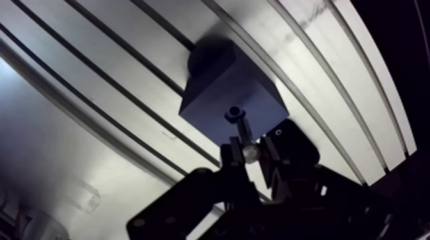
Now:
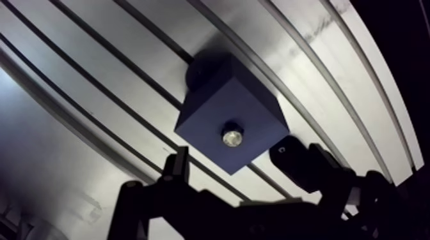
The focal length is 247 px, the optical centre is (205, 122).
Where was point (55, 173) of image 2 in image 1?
[54, 162]
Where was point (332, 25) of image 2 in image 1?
[326, 12]
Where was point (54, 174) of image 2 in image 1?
[53, 163]
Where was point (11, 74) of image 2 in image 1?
[11, 63]
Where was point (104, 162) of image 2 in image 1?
[104, 148]
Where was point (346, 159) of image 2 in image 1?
[340, 142]
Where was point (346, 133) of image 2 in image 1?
[340, 116]
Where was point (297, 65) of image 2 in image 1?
[292, 50]
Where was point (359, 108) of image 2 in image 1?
[353, 92]
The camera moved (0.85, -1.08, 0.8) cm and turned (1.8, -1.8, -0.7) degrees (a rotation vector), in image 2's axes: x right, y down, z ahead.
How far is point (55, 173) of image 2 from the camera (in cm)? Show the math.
Same point in image 1: (54, 162)
Lens distortion: too large to triangulate
Depth by eye ≈ 35.5 cm
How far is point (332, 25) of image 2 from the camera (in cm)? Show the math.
Same point in image 1: (326, 12)
Lens distortion: too large to triangulate
Depth by eye ≈ 21.9 cm
